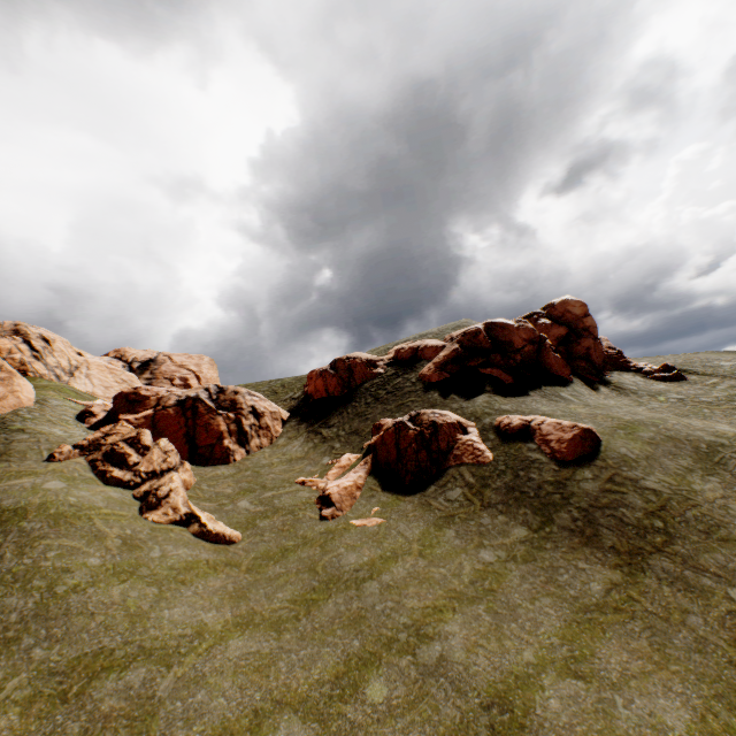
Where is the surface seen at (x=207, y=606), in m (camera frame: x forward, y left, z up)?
(12.49, 5.45, -8.10)

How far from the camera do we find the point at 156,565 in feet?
45.5

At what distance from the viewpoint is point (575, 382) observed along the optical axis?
28859mm

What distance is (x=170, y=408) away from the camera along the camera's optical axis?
87.2ft

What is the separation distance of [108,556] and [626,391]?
116ft

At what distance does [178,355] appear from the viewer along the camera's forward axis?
61.5 metres

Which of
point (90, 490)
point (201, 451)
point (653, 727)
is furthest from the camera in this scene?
point (201, 451)

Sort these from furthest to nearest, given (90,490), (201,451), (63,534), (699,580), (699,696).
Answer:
1. (201,451)
2. (90,490)
3. (63,534)
4. (699,580)
5. (699,696)

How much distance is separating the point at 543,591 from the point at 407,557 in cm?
499

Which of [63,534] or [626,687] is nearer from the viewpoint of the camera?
[626,687]

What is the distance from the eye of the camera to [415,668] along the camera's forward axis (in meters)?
10.3

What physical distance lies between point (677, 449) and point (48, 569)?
2678 cm

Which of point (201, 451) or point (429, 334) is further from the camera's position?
point (429, 334)

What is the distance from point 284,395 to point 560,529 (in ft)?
99.8

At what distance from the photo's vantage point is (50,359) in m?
44.6

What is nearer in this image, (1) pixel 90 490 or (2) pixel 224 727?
(2) pixel 224 727

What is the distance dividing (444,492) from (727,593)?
10232 millimetres

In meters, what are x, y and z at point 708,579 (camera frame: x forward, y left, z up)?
(11.88, -11.00, -6.81)

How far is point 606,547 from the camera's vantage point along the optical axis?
1366 cm

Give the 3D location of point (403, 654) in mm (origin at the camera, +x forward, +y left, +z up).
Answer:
(10758, -1025, -8388)

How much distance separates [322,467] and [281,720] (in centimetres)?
1482

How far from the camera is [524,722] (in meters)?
8.62

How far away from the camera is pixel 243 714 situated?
926 centimetres
